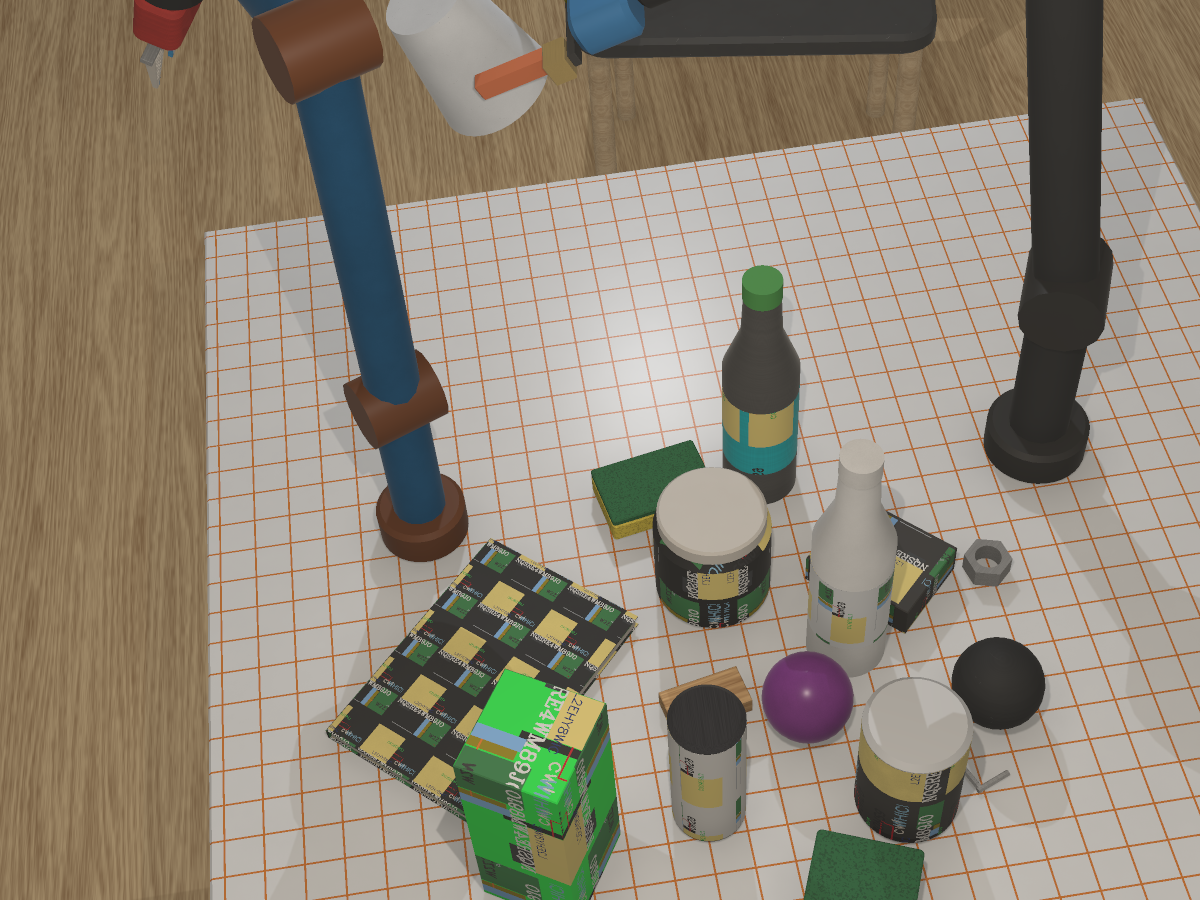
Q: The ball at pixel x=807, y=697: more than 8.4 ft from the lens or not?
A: no
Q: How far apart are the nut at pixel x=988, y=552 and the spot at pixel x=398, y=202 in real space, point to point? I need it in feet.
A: Just about 4.8 ft.
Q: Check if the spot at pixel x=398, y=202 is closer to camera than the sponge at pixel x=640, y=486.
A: no
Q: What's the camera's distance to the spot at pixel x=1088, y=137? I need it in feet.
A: About 3.9 ft from the camera.
